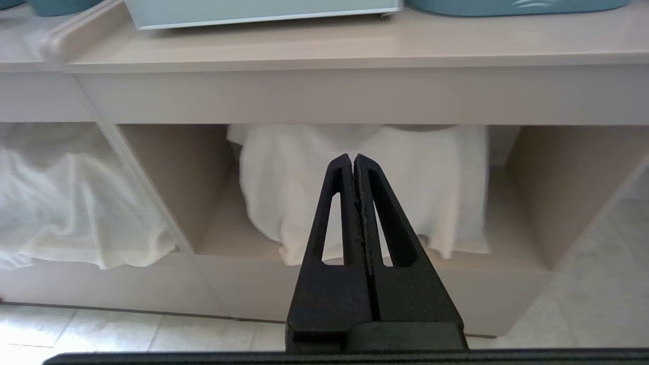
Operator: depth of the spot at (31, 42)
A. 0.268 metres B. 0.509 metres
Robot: B
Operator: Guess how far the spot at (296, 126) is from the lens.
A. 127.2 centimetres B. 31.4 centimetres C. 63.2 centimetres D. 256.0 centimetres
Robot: C
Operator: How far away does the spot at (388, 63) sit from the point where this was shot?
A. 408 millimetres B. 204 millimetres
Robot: A
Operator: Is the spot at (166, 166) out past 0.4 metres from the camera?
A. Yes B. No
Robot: A
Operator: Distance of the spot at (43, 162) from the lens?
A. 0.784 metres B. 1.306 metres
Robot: A
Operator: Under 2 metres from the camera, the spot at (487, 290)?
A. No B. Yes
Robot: B
